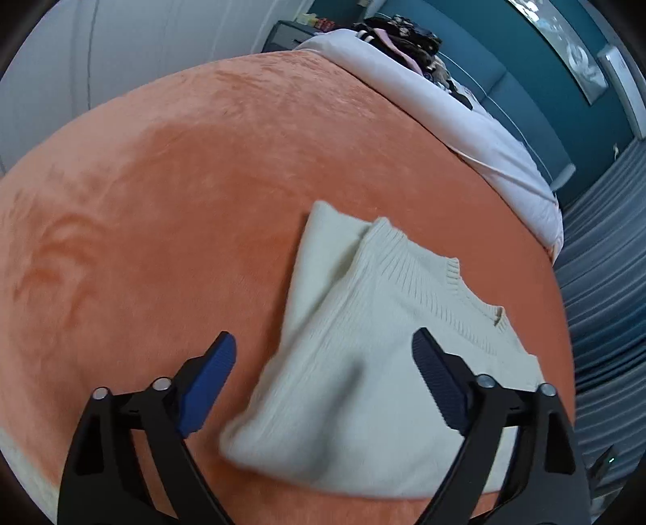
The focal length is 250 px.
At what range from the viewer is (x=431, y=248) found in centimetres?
31.6

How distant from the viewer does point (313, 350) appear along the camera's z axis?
5.88 inches

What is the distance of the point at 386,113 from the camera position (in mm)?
554

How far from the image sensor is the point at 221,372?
9.3cm

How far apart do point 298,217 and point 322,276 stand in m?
0.067

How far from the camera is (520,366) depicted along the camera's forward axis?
0.294 meters

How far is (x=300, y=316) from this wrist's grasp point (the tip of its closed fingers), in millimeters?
36

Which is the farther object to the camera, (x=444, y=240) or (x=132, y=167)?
(x=444, y=240)

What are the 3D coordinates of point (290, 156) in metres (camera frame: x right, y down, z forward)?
(-0.036, -0.123, 0.264)

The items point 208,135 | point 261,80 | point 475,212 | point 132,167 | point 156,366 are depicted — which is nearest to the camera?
point 156,366

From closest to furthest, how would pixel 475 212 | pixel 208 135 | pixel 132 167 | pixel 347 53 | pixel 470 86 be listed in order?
pixel 132 167, pixel 208 135, pixel 475 212, pixel 347 53, pixel 470 86

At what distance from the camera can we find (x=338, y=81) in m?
0.526

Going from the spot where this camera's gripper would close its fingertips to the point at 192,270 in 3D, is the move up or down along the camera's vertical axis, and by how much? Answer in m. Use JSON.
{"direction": "up", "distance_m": 0.030}

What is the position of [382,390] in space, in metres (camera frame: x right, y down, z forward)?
(0.042, 0.087, 0.152)

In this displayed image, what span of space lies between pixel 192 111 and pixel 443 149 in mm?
724

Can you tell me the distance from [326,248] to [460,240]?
0.973ft

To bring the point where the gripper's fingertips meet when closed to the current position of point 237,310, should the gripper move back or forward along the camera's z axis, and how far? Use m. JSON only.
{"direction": "forward", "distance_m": 0.027}

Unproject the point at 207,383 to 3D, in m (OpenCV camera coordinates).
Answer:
(-0.043, 0.045, 0.079)

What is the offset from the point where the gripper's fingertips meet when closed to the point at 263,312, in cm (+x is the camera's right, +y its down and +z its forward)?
(-4.0, -0.1, 3.6)

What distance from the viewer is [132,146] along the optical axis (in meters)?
0.166

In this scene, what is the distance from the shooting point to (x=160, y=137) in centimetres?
18.7

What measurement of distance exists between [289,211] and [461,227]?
349mm

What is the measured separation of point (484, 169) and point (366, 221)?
817 mm

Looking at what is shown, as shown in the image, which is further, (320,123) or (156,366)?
(320,123)

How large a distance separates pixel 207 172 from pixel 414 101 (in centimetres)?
75.1

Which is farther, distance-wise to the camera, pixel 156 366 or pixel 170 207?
pixel 170 207

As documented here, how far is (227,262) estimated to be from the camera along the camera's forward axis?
6.71 inches
